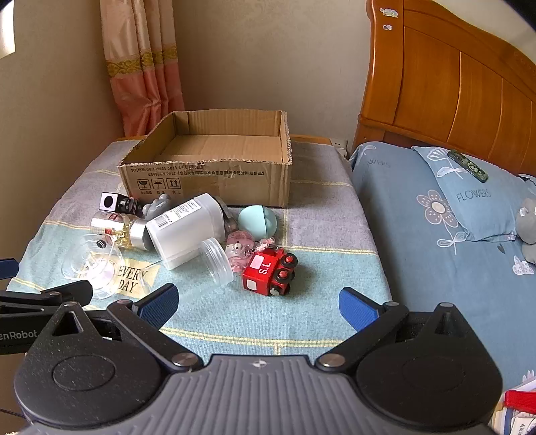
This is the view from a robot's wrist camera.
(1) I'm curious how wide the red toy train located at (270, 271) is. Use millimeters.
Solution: 51 millimeters
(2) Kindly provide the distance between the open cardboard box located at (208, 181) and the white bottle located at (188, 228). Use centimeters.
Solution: 9.7 centimeters
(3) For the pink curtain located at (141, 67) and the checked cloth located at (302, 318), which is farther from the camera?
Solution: The pink curtain
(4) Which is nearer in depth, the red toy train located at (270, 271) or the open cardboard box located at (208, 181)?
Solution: The red toy train
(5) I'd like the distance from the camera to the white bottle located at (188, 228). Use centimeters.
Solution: 26.5 centimeters
